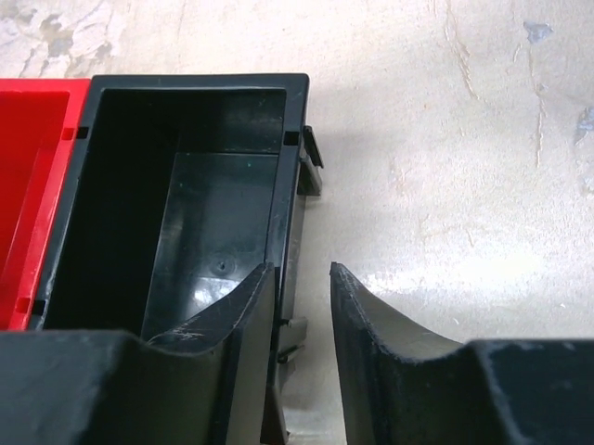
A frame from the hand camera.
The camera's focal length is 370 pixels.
How far are point (292, 60) and point (419, 46) from each other (inches)?
3.6
What's the z-distance of point (62, 90) from the camera (inches)?
7.8
Let me know the depth of point (411, 298). Report lengths in inches.
8.5
Under 20 in from the camera, point (292, 60)? (yes/no)
yes
how far is point (411, 298) from point (520, 136) in real life
Report lengths in inches.
4.8
Of point (520, 136) and point (8, 181), which sits deeper in the scene?
point (8, 181)
At what distance from the camera does point (190, 116) appear (inches)?
8.3
What's the camera depth reading for point (419, 46) (inches)?
9.9
